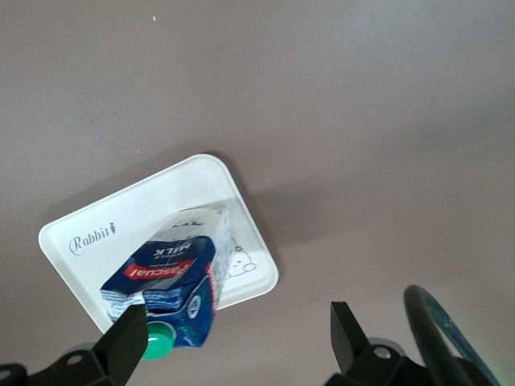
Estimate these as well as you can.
[request] Is the separation between the tray @ (90,241) and the tool tip below 600 mm?
A. No B. Yes
[reply] B
[request] In 3D, how far are the fingertips from the green cap @ (162,339)?
A. 26 mm B. 64 mm C. 102 mm D. 41 mm
[reply] C
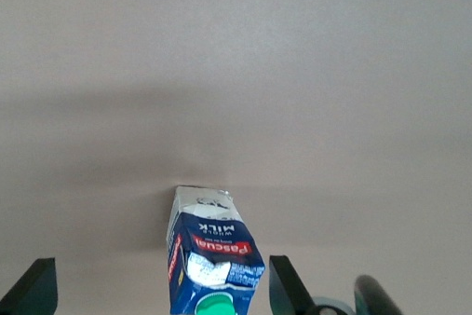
[request] Is the separation between the green cap @ (216,308) and the tool tip below 94 mm?
A. Yes B. No
[reply] B
